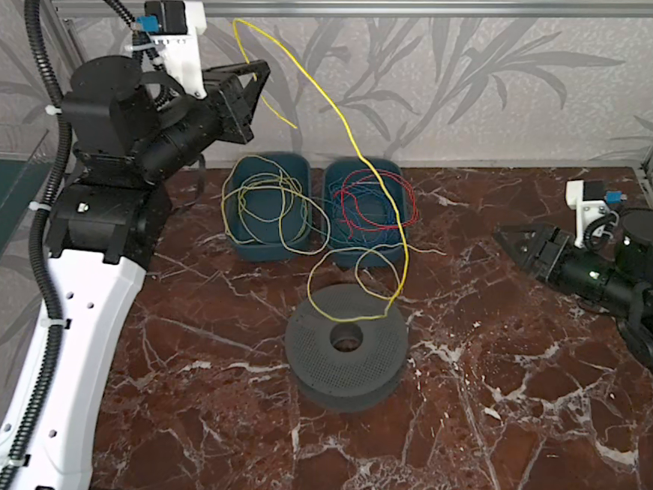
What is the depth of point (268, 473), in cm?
82.5
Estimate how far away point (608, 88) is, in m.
1.146
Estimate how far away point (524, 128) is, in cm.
121.8
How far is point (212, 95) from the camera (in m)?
0.534
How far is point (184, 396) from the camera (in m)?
0.905
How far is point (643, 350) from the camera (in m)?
0.566
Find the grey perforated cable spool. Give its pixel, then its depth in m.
(346, 344), 0.959 m
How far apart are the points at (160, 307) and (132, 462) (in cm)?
27.4
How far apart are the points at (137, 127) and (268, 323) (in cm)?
58.8
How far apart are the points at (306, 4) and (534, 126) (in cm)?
64.0
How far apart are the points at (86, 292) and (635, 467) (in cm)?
81.3
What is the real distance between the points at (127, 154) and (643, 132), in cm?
112.5
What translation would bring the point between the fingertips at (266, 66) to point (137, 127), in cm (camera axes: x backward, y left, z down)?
15.3, 8.2, 9.2
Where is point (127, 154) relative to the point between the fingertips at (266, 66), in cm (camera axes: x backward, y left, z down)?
15.7, 8.9, 11.6
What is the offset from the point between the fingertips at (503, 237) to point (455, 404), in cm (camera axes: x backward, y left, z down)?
-13.8, 4.3, 27.5
